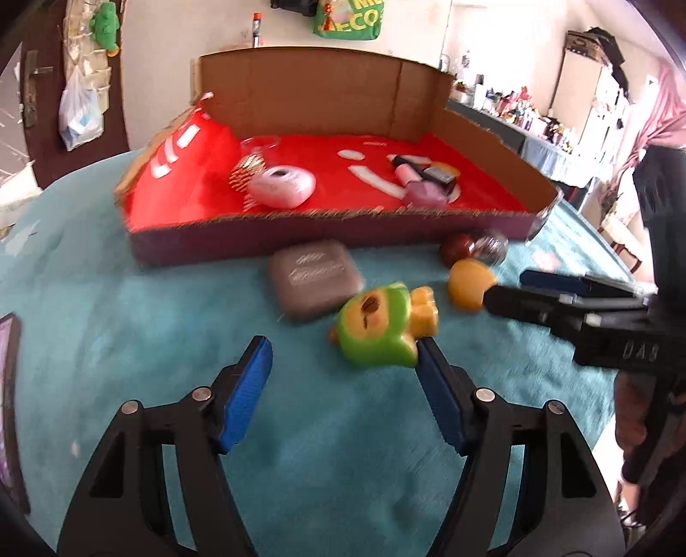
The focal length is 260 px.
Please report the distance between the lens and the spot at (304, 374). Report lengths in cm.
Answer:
12.0 centimetres
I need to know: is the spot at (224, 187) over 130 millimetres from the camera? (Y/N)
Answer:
Y
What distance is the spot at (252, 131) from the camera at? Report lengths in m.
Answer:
0.324 metres
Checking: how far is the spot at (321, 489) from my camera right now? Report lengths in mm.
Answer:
82 millimetres
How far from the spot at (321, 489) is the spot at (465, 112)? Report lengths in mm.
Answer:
1667 millimetres
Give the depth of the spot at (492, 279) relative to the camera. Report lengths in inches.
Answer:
6.2 inches
